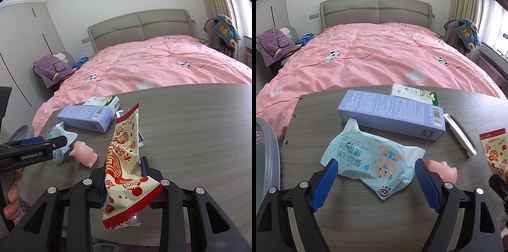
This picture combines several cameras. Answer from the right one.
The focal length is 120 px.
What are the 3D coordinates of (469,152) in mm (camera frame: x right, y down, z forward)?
(141, 40, 150)

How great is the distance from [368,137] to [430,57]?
0.580m

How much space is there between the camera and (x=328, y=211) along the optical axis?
0.106 meters

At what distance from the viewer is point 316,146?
0.154 meters

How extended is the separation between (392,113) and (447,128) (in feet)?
0.344

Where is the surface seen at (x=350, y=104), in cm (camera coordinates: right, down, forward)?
(-4.3, -3.0, 15.8)

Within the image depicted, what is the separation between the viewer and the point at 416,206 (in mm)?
117

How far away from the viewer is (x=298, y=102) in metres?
0.203

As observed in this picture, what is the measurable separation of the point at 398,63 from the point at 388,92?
26.3 centimetres

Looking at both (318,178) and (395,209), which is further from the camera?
(395,209)

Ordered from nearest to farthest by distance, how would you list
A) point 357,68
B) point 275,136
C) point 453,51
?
1. point 275,136
2. point 357,68
3. point 453,51

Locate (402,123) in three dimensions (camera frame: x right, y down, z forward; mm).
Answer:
(26, -4, 152)

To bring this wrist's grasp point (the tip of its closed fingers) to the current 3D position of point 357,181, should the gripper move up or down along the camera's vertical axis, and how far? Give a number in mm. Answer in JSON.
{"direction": "down", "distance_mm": 25}

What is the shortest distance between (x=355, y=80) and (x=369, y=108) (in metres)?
0.255

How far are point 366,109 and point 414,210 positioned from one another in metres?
0.143

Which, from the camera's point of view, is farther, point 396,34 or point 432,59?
point 396,34

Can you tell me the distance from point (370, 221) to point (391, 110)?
0.461 ft

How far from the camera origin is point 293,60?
515 millimetres

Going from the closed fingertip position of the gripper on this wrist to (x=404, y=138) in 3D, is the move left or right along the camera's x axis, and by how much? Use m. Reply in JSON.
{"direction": "right", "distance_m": 0.038}

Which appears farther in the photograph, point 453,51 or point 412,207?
point 453,51

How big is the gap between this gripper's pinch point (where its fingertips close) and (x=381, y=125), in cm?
5.6

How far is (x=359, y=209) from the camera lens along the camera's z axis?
11.3 cm

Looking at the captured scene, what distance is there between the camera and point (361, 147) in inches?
4.85

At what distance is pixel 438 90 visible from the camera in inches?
9.36

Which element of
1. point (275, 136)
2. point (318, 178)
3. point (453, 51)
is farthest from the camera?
point (453, 51)

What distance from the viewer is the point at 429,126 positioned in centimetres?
14.5

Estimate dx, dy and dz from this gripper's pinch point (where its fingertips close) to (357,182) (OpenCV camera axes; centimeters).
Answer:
(-2.3, 2.7, 0.3)
